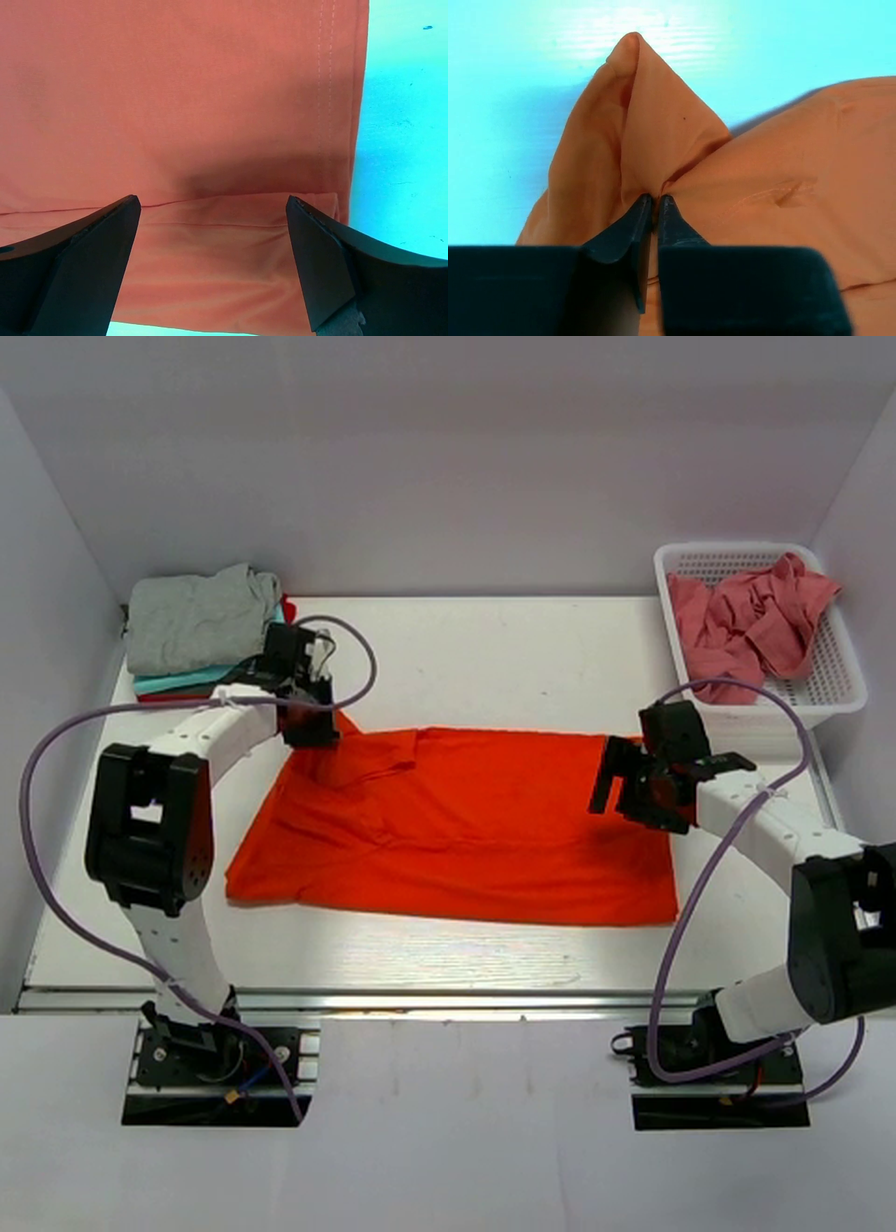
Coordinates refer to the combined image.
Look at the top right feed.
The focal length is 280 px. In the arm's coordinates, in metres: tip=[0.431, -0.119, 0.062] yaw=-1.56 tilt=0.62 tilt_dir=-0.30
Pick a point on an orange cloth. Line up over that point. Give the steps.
Orange cloth: pixel (657, 140)
Spot straight below the gripper: (649, 186)
Error right in the image: about 0.006 m
Error up in the image: about 0.028 m
Image right, in the arm's axes = (cos(yaw), sin(yaw)) = (cos(-1.56), sin(-1.56)) = (0.011, -1.000)
Image up, in the arm's axes = (-sin(yaw), cos(yaw)) = (1.000, 0.011)
Move = error right * image right + error up * image up = 0.006 * (0.011, -1.000) + 0.028 * (1.000, 0.011) = (0.028, -0.006) m
Target = tip + move = (0.431, -0.119) + (0.028, -0.006) = (0.459, -0.125) m
Distance to move = sqrt(0.028^2 + (-0.006)^2) = 0.029 m
Lined up to begin with (within 0.02 m)? 0.029 >= 0.02, so no
